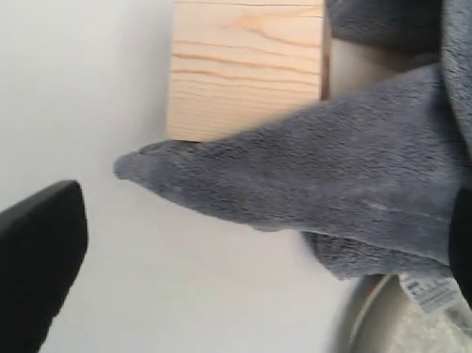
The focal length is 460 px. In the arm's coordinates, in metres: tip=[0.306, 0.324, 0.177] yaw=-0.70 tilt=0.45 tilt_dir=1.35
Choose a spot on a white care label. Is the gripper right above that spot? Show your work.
White care label: pixel (433, 295)
Going straight down, the gripper lands at: (309, 188)
Gap right in the image: about 0.069 m
Gap up in the image: about -0.068 m
Image right, in the arm's axes = (cos(yaw), sin(yaw)) = (cos(-0.70), sin(-0.70)) = (0.765, -0.644)
Image up, in the arm's axes = (-sin(yaw), cos(yaw)) = (0.644, 0.765)
Move = gap right * image right + gap up * image up = 0.069 * (0.765, -0.644) + (-0.068) * (0.644, 0.765) = (0.009, -0.096) m
Goal = tip + move = (0.306, 0.324) + (0.009, -0.096) = (0.315, 0.228) m
Distance to move = sqrt(0.009^2 + (-0.096)^2) = 0.096 m
Lined up (within 0.02 m)? 0.096 >= 0.02, so no
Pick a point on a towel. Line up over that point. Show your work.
Towel: pixel (362, 171)
Going straight down, the gripper lands at: (309, 188)
Gap right in the image: about 0.026 m
Gap up in the image: about 0.010 m
Image right, in the arm's axes = (cos(yaw), sin(yaw)) = (cos(-0.70), sin(-0.70)) = (0.765, -0.644)
Image up, in the arm's axes = (-sin(yaw), cos(yaw)) = (0.644, 0.765)
Move = gap right * image right + gap up * image up = 0.026 * (0.765, -0.644) + 0.010 * (0.644, 0.765) = (0.026, -0.009) m
Goal = tip + move = (0.306, 0.324) + (0.026, -0.009) = (0.332, 0.315) m
Distance to move = sqrt(0.026^2 + (-0.009)^2) = 0.028 m
Already lined up (within 0.02 m)? 0.028 >= 0.02, so no
